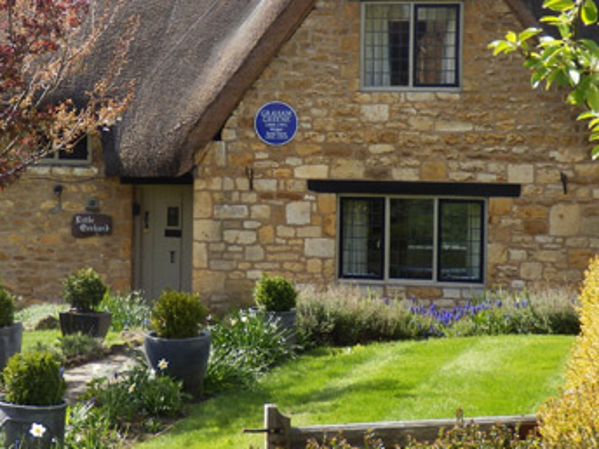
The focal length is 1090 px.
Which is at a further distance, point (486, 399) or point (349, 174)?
point (349, 174)

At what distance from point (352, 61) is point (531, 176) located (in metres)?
2.72

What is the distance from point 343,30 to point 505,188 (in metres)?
2.92

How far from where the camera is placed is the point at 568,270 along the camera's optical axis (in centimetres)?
1426

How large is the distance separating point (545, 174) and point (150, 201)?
18.7 feet

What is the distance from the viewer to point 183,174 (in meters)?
15.2

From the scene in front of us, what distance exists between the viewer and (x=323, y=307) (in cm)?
1325

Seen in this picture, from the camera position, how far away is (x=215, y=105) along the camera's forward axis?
14.2 metres

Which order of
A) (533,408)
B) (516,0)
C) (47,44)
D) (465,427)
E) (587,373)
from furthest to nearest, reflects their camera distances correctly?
(516,0) → (47,44) → (533,408) → (587,373) → (465,427)

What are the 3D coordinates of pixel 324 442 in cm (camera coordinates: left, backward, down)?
(-13, -602, 117)

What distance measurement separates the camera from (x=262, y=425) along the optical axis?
8747mm

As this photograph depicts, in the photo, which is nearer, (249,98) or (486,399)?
(486,399)

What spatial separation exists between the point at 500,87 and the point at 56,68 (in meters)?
5.64

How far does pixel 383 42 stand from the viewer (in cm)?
1450

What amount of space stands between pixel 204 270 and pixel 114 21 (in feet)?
14.6

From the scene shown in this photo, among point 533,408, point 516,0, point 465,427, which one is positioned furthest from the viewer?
point 516,0

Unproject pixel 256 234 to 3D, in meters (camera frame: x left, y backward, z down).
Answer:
(0.57, -14.62, 0.13)

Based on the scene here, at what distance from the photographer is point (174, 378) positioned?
1021cm

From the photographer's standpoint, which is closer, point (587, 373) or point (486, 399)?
point (587, 373)

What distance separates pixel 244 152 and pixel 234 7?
8.20ft

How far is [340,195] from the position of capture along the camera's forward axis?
14696mm

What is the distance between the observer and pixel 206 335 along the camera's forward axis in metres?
10.5

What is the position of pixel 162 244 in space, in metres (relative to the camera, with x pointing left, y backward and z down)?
(2.05, -16.30, 0.30)
